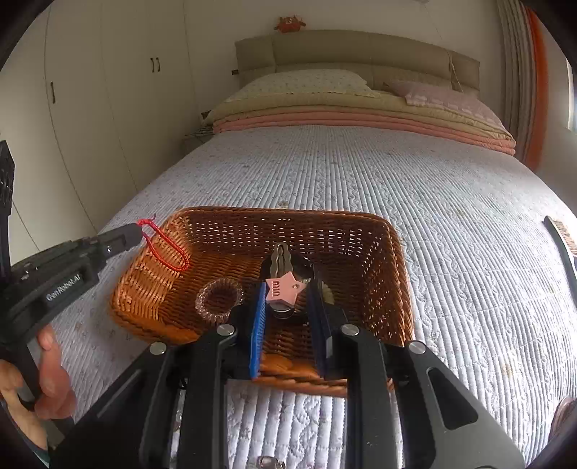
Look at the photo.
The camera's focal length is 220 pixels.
Determine the distance from the point located at (285, 287) to the surface at (172, 130). Report lengths in meters. 1.764
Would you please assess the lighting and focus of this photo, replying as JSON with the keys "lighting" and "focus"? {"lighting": "bright indoor light", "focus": "mostly sharp"}
Of the brown wicker basket located at (393, 252) and the point located at (285, 287), which one is farther from the camera? brown wicker basket
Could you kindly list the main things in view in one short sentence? There is a bed with pillows and a headboard, a woven basket with small items in it, a black gripper, a hand, cupboards and a curtain.
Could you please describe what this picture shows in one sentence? A gripper is over a brown woven basket holding a few small items on a bed with a pale quilted cover, with pillows, a headboard and cupboards in the background.
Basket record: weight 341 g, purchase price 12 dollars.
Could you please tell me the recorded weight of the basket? The basket's recorded weight is 341 g.
